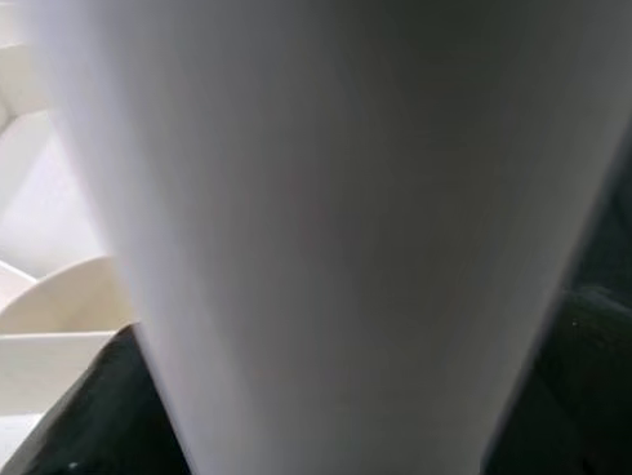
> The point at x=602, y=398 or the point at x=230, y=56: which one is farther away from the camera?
The point at x=602, y=398.
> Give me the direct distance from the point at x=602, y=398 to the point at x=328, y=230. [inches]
1.8 in.
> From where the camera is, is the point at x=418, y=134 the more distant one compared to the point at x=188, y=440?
Nope.
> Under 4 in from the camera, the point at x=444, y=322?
Yep.
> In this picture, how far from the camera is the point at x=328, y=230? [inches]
1.9 in.
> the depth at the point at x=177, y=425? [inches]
2.6 in.
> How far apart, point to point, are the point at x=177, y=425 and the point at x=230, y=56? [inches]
1.8 in.
